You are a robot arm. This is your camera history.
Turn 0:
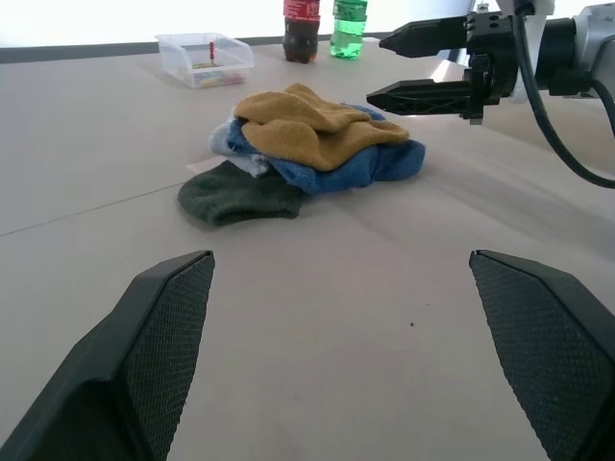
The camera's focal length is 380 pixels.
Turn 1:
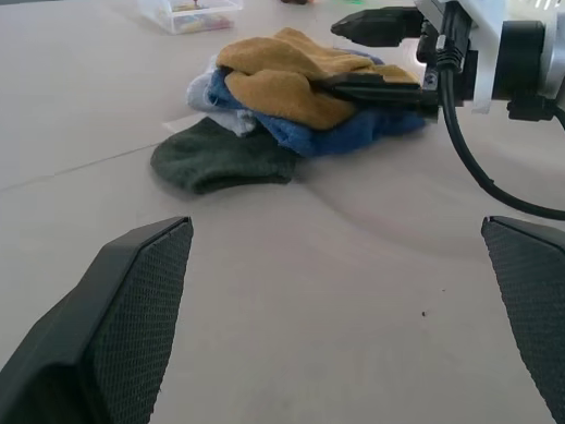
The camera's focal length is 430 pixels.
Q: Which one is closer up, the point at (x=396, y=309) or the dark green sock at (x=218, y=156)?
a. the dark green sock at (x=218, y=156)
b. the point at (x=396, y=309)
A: b. the point at (x=396, y=309)
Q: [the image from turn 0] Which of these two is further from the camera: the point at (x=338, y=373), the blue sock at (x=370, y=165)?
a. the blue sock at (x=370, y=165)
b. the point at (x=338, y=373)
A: a. the blue sock at (x=370, y=165)
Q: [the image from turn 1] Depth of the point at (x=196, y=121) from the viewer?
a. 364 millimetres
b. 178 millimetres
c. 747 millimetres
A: a. 364 millimetres
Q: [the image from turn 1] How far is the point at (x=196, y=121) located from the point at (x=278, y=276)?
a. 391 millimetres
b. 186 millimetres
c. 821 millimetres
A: b. 186 millimetres
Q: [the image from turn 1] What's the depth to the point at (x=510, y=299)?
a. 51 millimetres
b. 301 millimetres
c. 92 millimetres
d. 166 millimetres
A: c. 92 millimetres
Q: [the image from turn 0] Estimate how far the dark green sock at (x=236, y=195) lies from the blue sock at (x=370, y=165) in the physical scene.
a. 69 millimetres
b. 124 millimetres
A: b. 124 millimetres
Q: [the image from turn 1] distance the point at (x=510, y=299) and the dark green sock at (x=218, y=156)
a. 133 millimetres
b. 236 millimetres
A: b. 236 millimetres
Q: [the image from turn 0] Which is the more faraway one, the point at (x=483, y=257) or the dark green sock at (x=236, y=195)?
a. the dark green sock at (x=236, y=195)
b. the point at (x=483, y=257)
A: a. the dark green sock at (x=236, y=195)
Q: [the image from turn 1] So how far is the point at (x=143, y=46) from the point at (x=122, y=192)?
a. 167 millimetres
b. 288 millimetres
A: b. 288 millimetres
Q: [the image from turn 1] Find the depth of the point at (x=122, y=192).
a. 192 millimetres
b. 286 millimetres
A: b. 286 millimetres
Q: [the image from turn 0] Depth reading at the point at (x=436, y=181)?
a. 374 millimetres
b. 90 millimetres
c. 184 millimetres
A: a. 374 millimetres
